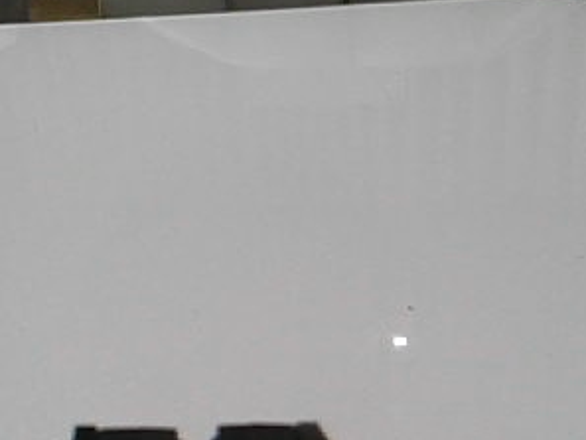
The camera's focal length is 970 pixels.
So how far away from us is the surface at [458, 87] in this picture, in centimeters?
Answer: Approx. 68.9 cm
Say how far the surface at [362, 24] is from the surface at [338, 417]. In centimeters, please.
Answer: Approx. 50.0 cm
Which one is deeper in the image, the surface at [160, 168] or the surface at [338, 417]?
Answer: The surface at [160, 168]
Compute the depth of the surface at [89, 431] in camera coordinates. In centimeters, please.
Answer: Approx. 10.9 cm
